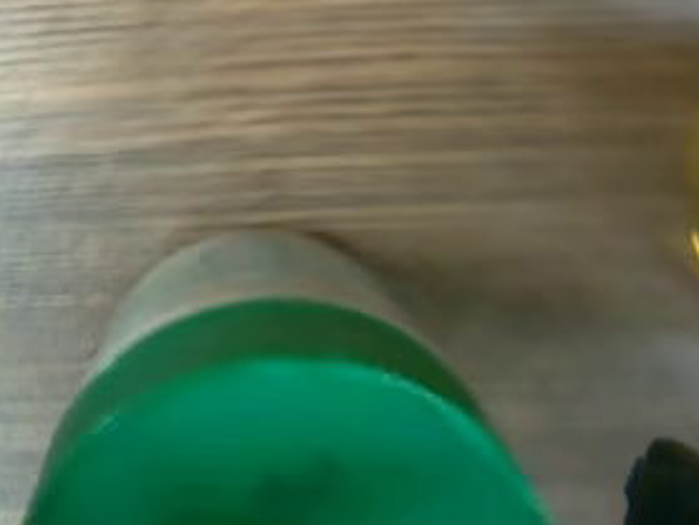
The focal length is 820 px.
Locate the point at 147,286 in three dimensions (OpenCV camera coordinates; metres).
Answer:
(-0.039, 0.005, 0.155)

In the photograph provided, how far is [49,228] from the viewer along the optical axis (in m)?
0.168

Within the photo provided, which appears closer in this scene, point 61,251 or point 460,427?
point 460,427

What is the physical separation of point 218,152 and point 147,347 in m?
0.071

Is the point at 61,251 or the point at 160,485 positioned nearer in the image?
the point at 160,485

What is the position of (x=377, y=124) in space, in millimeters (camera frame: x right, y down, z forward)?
(5, -29, 173)

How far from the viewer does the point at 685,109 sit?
0.596 feet

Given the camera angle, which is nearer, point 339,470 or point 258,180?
point 339,470

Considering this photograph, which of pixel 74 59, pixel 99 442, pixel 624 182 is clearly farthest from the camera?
pixel 624 182

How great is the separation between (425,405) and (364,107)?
9.0 centimetres

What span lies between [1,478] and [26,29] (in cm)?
10.0

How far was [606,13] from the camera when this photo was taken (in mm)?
176

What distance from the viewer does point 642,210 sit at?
18.5 centimetres

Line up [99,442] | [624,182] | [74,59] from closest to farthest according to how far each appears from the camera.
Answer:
1. [99,442]
2. [74,59]
3. [624,182]

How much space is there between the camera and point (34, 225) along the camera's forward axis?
16.7 cm

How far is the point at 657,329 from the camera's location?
19.0cm

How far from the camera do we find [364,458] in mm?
97

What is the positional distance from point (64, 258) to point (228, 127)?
0.045 metres

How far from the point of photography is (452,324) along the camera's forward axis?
0.184 m

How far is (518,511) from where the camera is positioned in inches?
3.97

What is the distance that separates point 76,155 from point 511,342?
101 mm

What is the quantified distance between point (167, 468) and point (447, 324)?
10.0 cm

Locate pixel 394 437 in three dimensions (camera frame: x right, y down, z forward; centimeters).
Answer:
(0.5, 2.0, 9.7)
